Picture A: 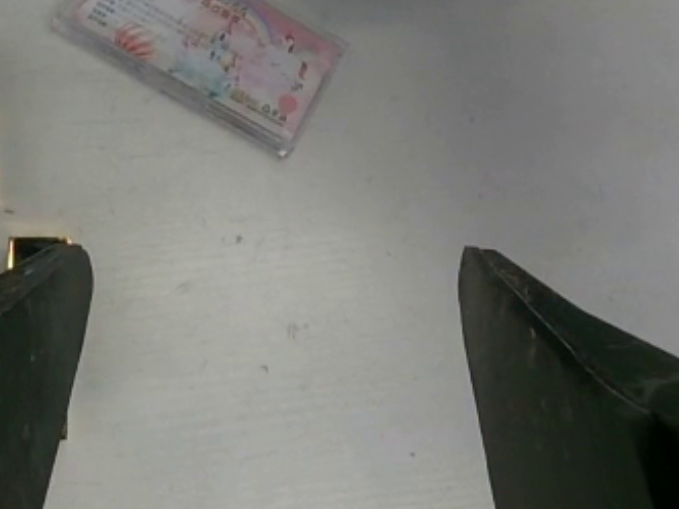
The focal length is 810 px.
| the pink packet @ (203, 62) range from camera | 33.9 centimetres. |
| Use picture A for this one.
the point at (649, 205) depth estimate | 42.2 centimetres. |
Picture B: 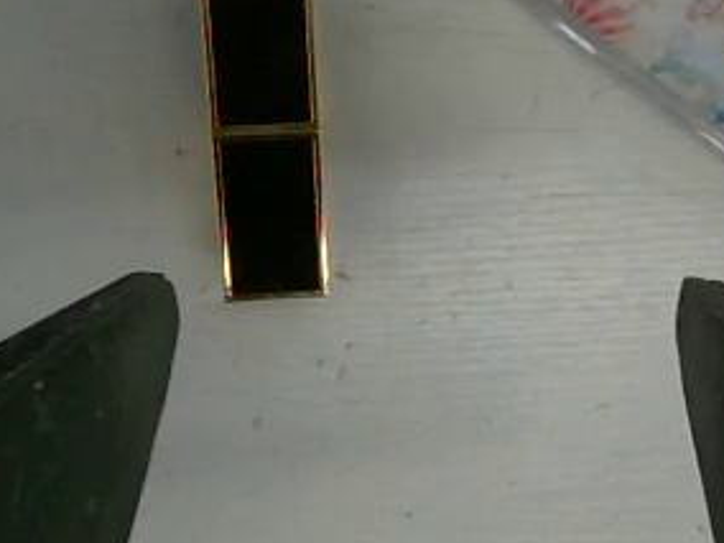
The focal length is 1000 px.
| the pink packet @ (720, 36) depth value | 21.6 centimetres. |
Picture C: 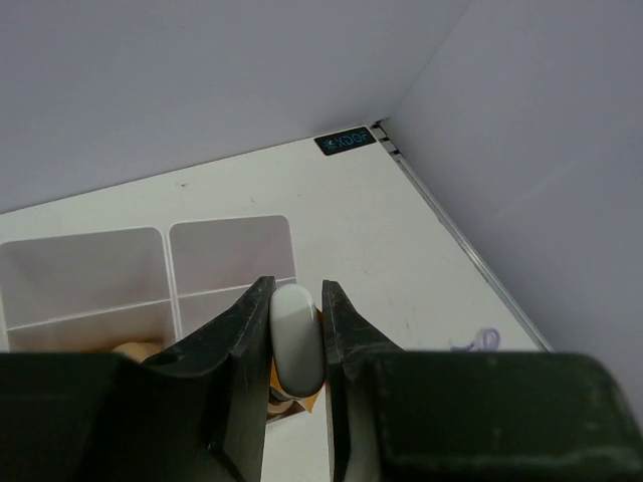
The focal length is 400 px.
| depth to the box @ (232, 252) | 31.3 centimetres. |
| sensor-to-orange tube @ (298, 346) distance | 11.2 centimetres. |
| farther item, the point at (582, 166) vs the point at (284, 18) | The point at (582, 166). |
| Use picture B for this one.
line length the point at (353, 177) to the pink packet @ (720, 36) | 9.0 centimetres. |
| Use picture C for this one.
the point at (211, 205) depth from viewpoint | 45.4 centimetres. |
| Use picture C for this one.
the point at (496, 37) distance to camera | 50.5 centimetres. |
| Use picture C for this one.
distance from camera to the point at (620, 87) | 42.9 centimetres. |
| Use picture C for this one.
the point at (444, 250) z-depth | 56.0 centimetres. |
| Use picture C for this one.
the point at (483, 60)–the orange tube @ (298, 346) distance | 55.0 centimetres. |
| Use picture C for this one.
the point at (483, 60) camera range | 52.6 centimetres. |
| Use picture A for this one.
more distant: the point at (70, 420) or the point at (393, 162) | The point at (393, 162). |
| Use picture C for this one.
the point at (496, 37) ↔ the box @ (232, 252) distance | 45.0 centimetres. |
